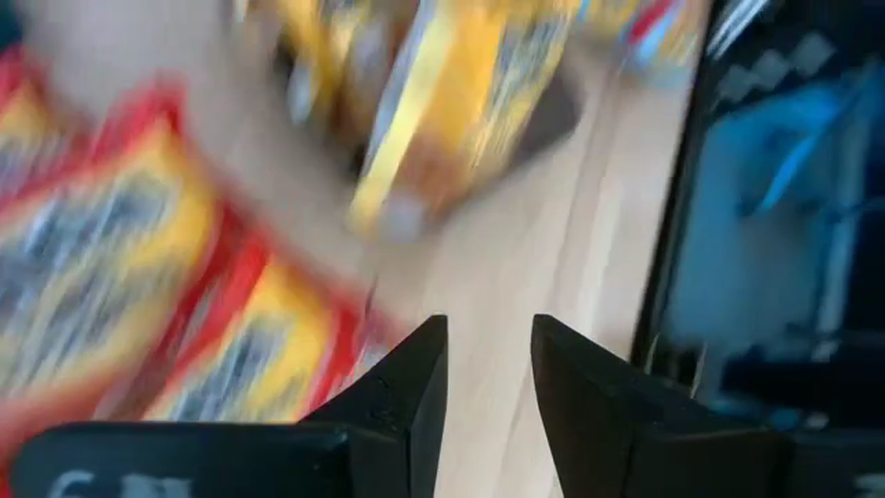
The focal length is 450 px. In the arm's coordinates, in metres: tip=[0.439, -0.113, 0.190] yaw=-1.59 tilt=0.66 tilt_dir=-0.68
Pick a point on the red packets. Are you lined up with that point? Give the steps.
Red packets: pixel (125, 289)
Spot straight below the gripper: (378, 330)
Gap right in the picture ≈ -0.088 m
Gap up in the picture ≈ 0.013 m
Picture right, in the arm's axes = (cos(yaw), sin(yaw)) = (cos(-1.59), sin(-1.59)) = (-0.019, -1.000)
Picture up, in the arm's axes = (-sin(yaw), cos(yaw)) = (1.000, -0.019)
Move = gap right × picture right + gap up × picture up = -0.088 × (-0.019, -1.000) + 0.013 × (1.000, -0.019) = (0.015, 0.088) m
Target = tip + move = (0.439, -0.113) + (0.015, 0.088) = (0.454, -0.025) m
Length of the move = √(0.015² + 0.088²) = 0.089 m
Lined up (within 0.02 m)? 0.089 ≥ 0.02, so no
